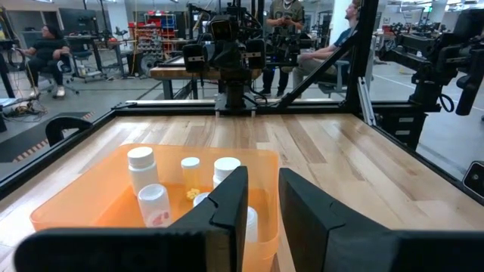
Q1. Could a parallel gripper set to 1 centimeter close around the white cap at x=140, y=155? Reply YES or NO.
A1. NO

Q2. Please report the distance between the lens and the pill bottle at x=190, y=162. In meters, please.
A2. About 0.358 meters

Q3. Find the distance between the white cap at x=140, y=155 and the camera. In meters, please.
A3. About 0.361 meters

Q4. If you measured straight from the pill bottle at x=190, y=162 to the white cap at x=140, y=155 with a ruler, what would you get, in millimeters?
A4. About 77 millimeters

